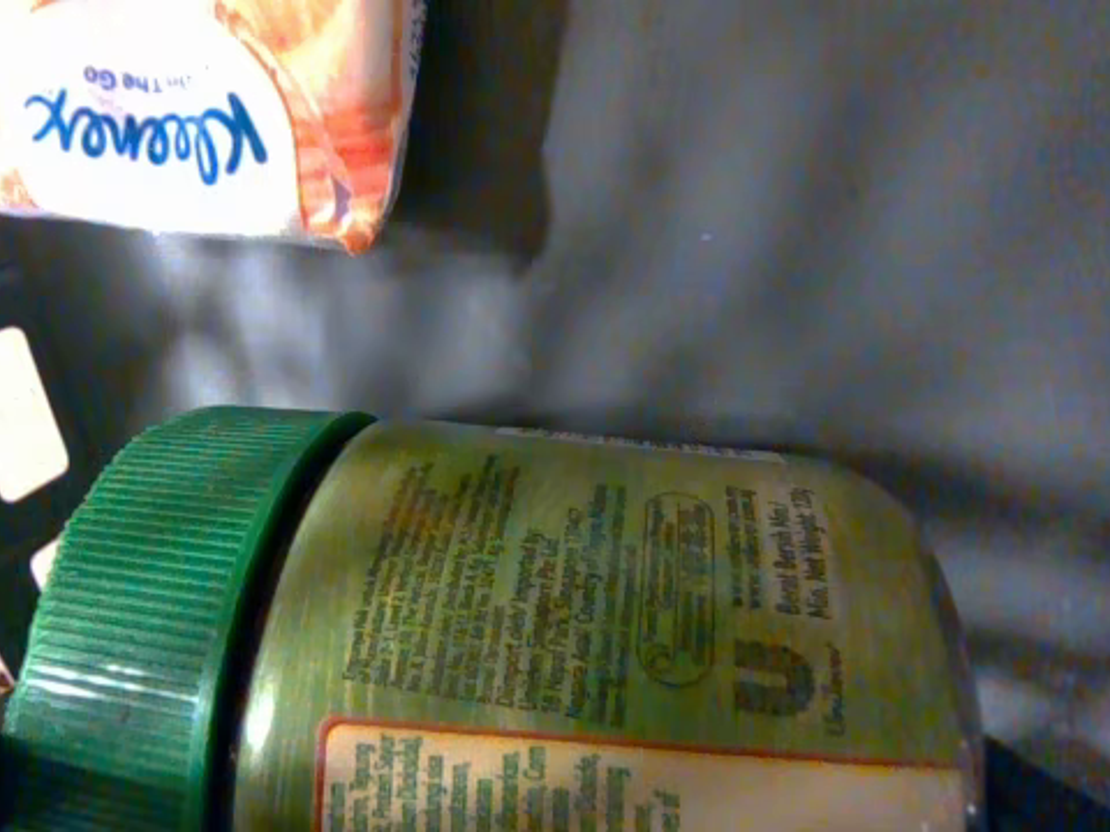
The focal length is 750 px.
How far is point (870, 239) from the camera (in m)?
0.089
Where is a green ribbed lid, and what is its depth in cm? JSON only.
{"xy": [160, 611], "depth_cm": 7.3}
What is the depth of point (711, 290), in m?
0.098
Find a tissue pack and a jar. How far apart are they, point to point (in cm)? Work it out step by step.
Tissue pack: pixel (160, 116), depth ≈ 8.4 cm
Jar: pixel (644, 625), depth ≈ 6.8 cm
Offset in the image plane ≈ 7.3 cm
Depth offset = 8.4 - 6.8 = 1.6 cm
Total distance = √(offset in the image plane² + depth offset²) = √(7.3² + 1.6²) = 7.5 cm
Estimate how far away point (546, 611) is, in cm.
6.9
